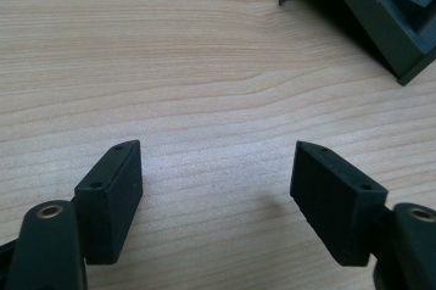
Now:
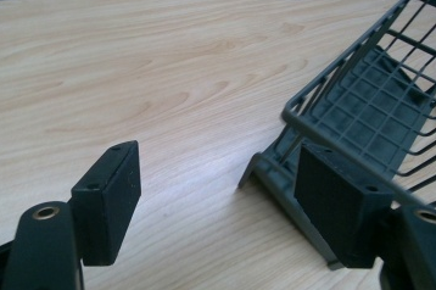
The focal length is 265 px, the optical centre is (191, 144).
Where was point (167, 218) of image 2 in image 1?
[336, 101]
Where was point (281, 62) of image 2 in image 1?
out of view
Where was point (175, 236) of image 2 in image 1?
[350, 125]
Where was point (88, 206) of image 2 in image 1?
on the gripper
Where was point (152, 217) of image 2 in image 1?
[315, 95]
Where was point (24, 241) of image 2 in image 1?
on the gripper
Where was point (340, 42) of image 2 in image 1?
out of view
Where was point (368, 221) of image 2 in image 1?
on the gripper
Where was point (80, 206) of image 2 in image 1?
on the gripper
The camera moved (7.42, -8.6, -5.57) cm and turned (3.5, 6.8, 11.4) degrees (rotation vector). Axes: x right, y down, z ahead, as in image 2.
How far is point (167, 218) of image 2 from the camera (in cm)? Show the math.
In image 1: (336, 101)
Lens distortion: small
Corrected for the turn = (336, 101) rotated by (-3.5, -6.8, -11.4) degrees = (288, 96)
Disparity in y = 96 - 218 = -122 px
Pixels from centre = 96 - 144 = -48 px
Depth = (focal length · move down - pixels from centre · move ahead) / disparity = (265 · (-8.6) - (-48) · (-5.57)) / (-122) = (-2279 - 267.36) / (-122) = -2546.36 / (-122) = 20.9 cm
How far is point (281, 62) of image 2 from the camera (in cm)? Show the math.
In image 1: out of view, so can't triangulate
Estimated depth ≈ 32.7 cm
